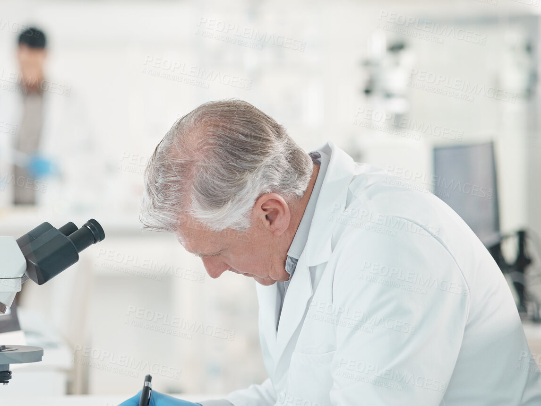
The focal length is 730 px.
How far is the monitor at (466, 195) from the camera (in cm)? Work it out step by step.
Edge pixels: (475, 143), (485, 245)
True span ≈ 35.3 cm
Apparent span = √((485 - 475)² + (245 - 143)²) = 102 px
Distance from the camera = focal length × true span / apparent span = 730 × 35.3 / 102 = 252.6 cm
